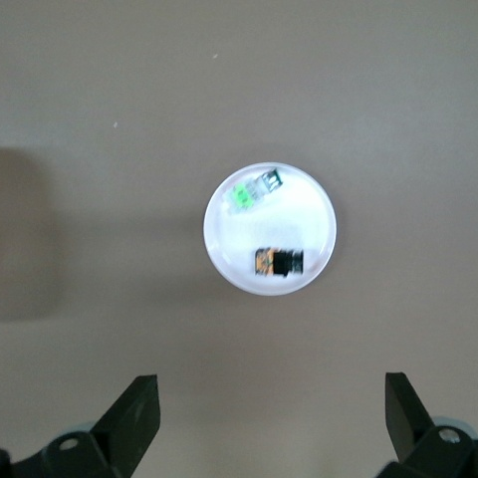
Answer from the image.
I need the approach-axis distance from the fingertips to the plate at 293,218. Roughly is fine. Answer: I'd say 39 cm.
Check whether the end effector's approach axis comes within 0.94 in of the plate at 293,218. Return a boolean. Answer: False
